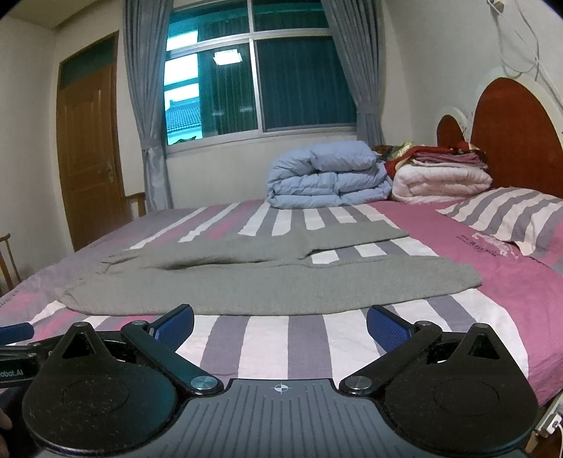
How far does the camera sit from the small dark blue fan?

I can't find the small dark blue fan in this picture.

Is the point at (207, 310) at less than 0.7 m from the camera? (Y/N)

Y

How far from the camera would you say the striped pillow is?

0.54 m

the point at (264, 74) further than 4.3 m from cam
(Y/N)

N

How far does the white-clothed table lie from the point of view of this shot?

The camera can't see the white-clothed table from here.

